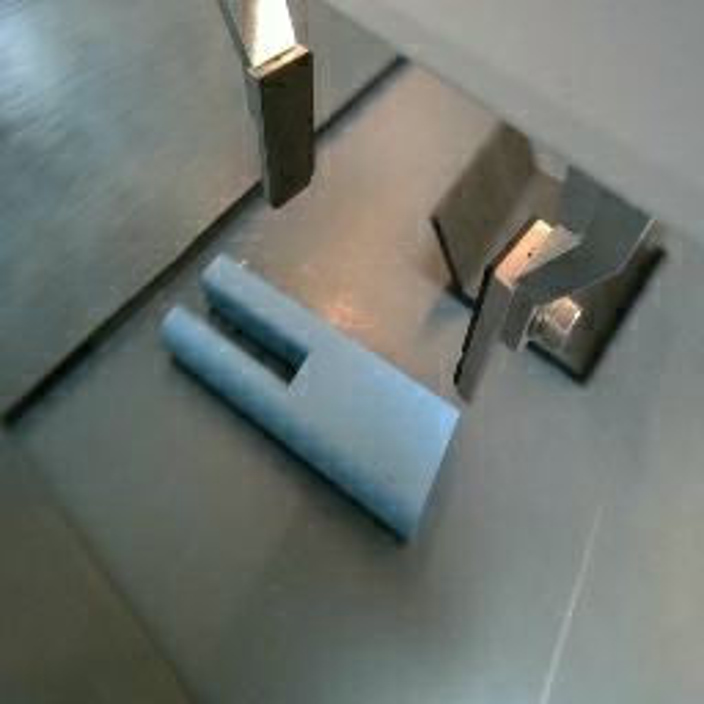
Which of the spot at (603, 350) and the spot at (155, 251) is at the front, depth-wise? the spot at (603, 350)
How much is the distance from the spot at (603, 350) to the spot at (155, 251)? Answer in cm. 25.1 centimeters
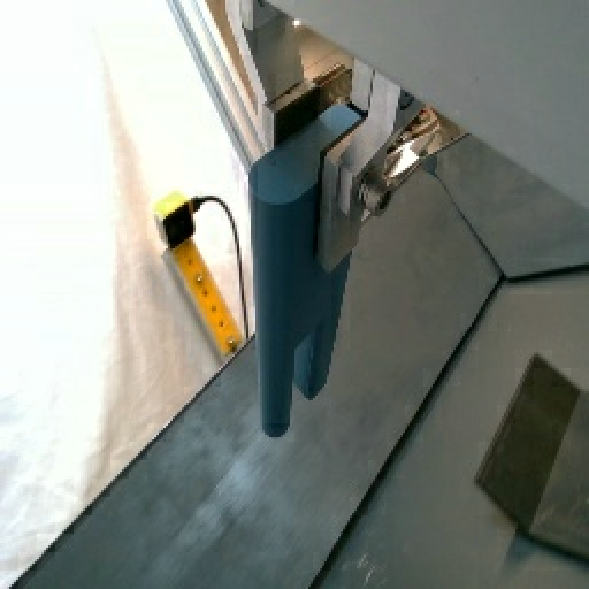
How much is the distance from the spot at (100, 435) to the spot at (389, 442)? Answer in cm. 35.0 centimeters
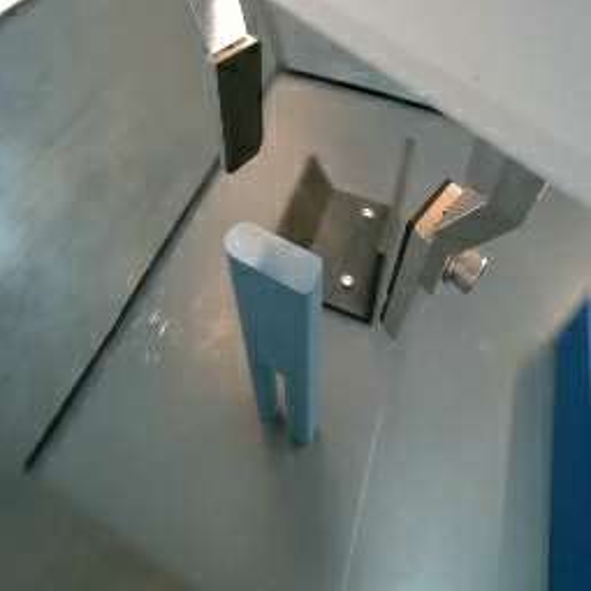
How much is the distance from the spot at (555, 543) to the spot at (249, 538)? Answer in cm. 21.1 centimeters
